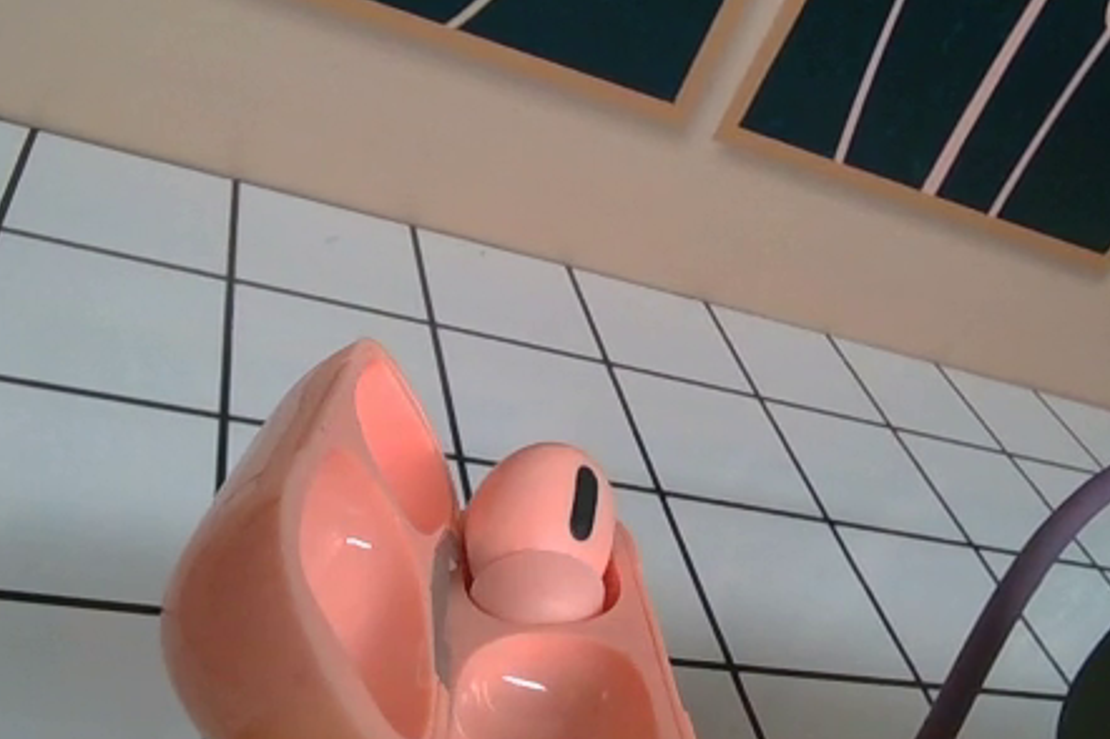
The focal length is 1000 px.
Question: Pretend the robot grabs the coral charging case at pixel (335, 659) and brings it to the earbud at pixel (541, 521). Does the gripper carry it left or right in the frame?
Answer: right

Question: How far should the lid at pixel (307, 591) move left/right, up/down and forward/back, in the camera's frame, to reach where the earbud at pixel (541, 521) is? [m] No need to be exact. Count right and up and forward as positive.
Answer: (+0.02, +0.00, +0.03)

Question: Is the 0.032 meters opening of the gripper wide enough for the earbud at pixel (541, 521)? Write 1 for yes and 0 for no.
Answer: 1

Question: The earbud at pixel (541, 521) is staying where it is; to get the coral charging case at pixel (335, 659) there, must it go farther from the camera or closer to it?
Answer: farther

